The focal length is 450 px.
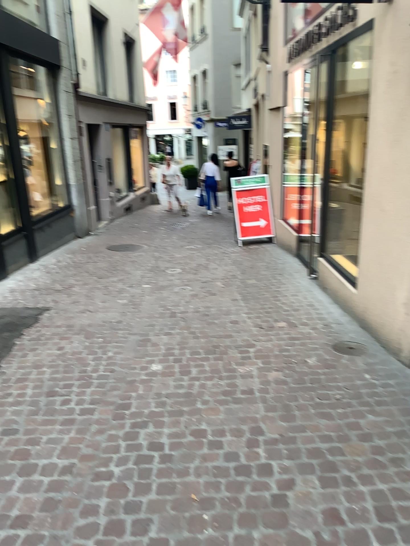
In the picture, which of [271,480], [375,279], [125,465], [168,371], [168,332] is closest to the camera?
[271,480]

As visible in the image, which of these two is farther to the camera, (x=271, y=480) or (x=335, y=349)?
(x=335, y=349)

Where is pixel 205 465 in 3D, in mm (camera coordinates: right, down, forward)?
(4, 984, 2254)

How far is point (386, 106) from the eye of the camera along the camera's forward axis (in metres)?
3.19

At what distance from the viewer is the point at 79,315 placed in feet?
14.8

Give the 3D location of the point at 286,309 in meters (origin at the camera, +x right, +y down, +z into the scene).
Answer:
(0.81, 0.42, 4.47)

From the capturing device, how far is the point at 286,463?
2238 mm

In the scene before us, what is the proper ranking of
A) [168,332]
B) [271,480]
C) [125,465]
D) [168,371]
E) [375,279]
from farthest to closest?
[168,332]
[375,279]
[168,371]
[125,465]
[271,480]

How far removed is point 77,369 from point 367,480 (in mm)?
2128

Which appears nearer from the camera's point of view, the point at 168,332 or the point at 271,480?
the point at 271,480

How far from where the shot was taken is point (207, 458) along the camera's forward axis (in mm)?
2303

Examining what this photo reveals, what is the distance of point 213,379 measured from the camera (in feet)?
10.3

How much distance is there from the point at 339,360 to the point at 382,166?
1455mm

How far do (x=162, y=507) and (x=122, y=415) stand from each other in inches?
32.0

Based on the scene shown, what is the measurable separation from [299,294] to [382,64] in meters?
2.44

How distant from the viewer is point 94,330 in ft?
13.5

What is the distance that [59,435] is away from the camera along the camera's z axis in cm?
255

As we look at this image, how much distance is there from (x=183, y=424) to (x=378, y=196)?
7.11 ft

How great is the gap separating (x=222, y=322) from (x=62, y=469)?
220cm

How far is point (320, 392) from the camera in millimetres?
2885

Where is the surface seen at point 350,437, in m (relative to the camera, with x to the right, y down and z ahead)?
(0.78, 0.90, 2.41)

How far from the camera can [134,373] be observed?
3.27 metres

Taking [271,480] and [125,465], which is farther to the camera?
[125,465]
